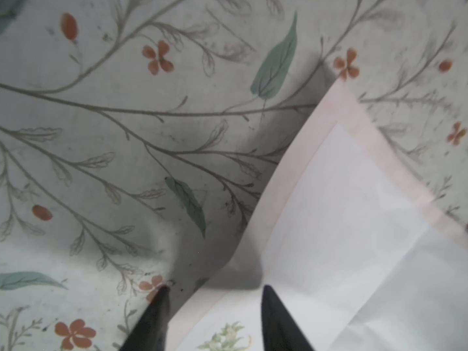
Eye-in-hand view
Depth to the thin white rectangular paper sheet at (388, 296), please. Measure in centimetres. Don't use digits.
thirteen centimetres
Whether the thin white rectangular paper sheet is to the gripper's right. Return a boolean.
true
